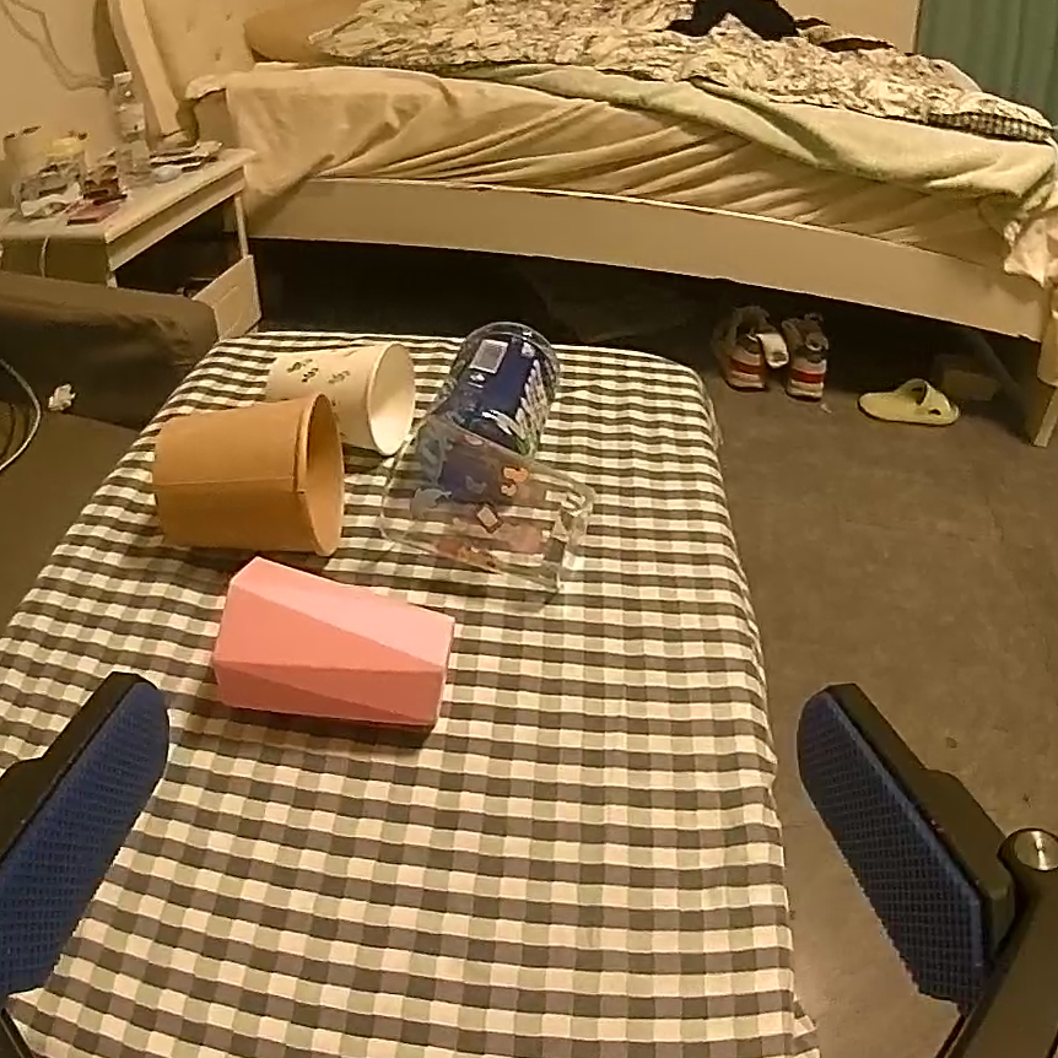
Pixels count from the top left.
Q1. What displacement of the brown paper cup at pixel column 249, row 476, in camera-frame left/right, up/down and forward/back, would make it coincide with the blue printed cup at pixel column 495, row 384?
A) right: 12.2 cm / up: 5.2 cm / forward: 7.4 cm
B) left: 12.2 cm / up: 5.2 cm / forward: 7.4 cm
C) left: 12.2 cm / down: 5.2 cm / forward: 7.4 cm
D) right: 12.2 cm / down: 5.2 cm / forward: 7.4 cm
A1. A

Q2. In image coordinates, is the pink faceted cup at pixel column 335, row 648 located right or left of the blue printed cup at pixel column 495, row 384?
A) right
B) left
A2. B

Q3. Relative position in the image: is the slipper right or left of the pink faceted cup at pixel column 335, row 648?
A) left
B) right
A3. B

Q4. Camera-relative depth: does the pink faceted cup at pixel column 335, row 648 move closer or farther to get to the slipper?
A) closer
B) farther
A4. B

